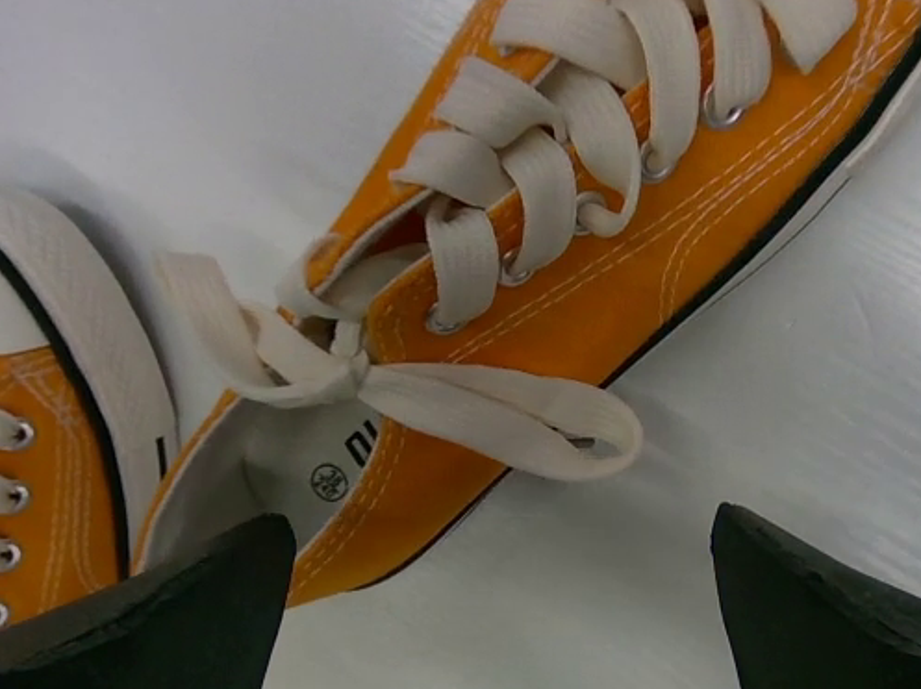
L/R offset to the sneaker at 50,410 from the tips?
Left by 12.7 cm.
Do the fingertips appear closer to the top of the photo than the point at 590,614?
Yes.
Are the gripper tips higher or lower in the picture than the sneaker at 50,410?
Lower.
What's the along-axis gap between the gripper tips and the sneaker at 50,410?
About 5.4 cm.
